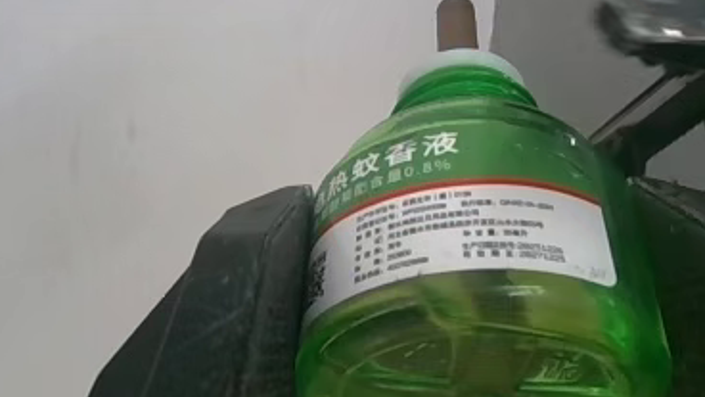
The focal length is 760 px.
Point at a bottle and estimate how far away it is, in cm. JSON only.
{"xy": [466, 267], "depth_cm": 7.3}
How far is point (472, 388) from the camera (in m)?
0.083
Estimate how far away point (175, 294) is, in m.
0.072
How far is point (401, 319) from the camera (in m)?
0.074
